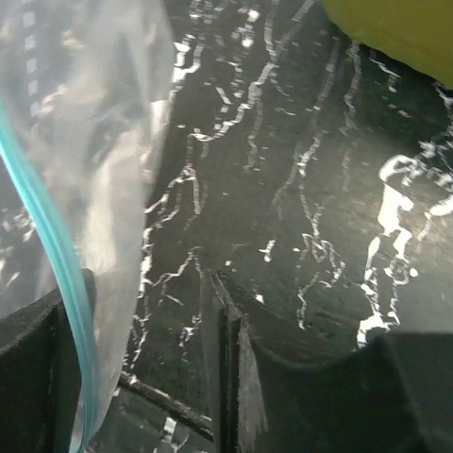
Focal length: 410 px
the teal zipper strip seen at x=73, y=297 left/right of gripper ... Left.
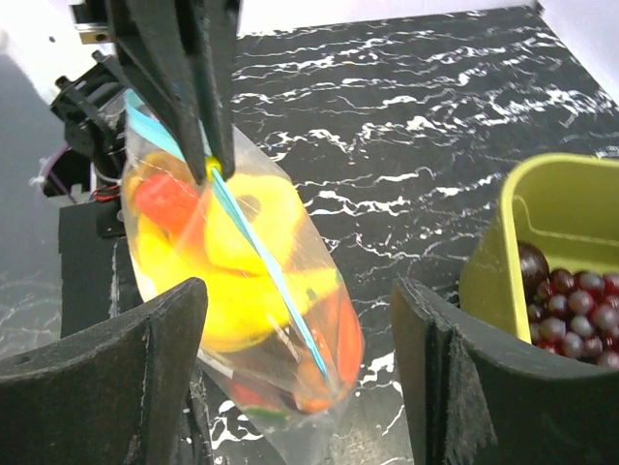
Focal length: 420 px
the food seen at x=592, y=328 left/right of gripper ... Right.
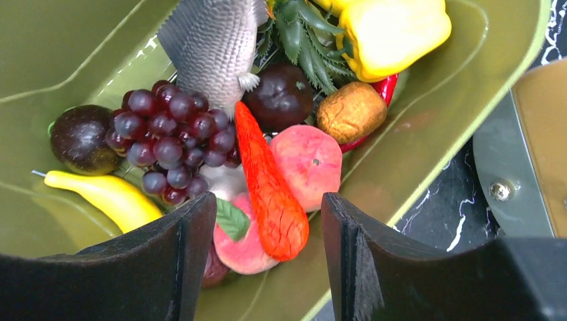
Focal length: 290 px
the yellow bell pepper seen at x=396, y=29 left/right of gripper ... Right.
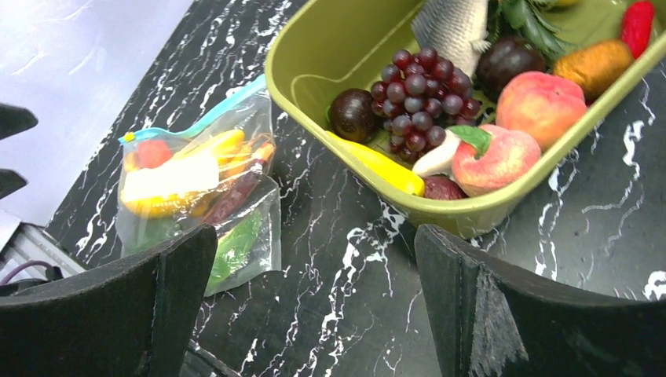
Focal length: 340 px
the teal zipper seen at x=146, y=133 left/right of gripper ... Left.
